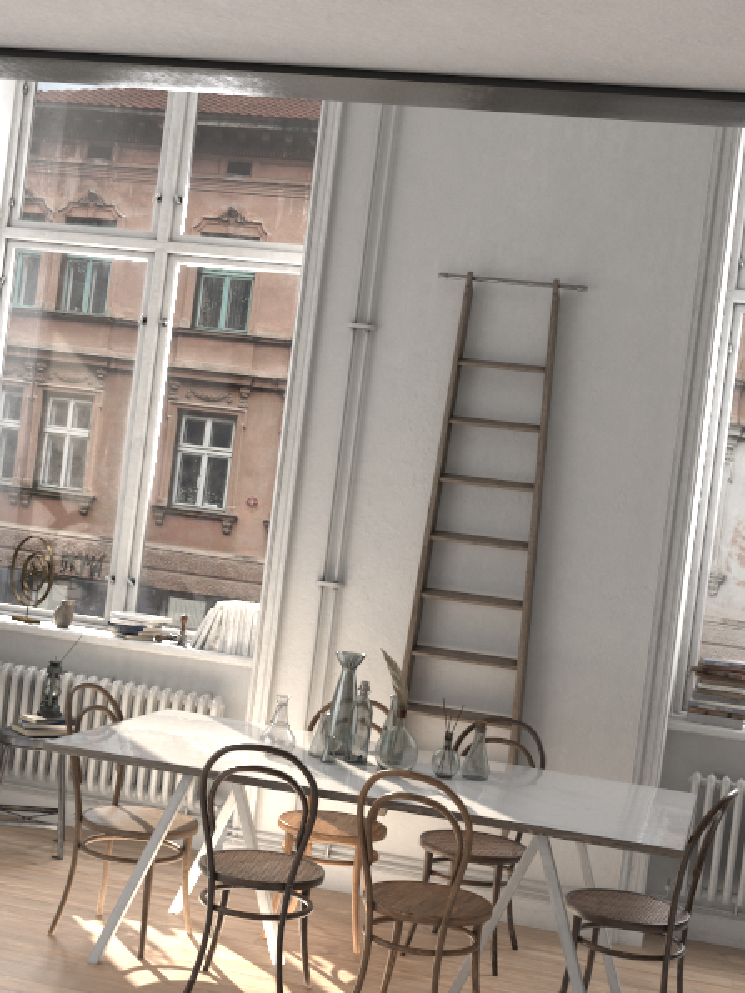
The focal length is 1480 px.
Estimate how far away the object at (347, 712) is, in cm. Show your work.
Edge pixels: (351, 651), (338, 759)
True span ≈ 41.4 cm
Span in the image = √((351 − 338)² + (759 − 651)²) = 109 px
Distance = focal length × true span / span in the image = 1480 × 41.4 / 109 = 562.1 cm
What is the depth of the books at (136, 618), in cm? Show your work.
Edge pixels: (108, 616), (172, 622)
True span ≈ 31.5 cm
Span in the image = √((172 − 108)² + (622 − 616)²) = 64 px
Distance = focal length × true span / span in the image = 1480 × 31.5 / 64 = 728.4 cm
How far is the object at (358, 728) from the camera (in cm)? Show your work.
Edge pixels: (366, 681), (357, 765)
True span ≈ 31.1 cm
Span in the image = √((366 − 357)² + (765 − 681)²) = 84 px
Distance = focal length × true span / span in the image = 1480 × 31.1 / 84 = 548.0 cm
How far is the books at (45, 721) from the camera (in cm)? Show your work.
Edge pixels: (20, 717), (65, 722)
True span ≈ 20.6 cm
Span in the image = √((65 − 20)² + (722 − 717)²) = 45 px
Distance = focal length × true span / span in the image = 1480 × 20.6 / 45 = 677.5 cm
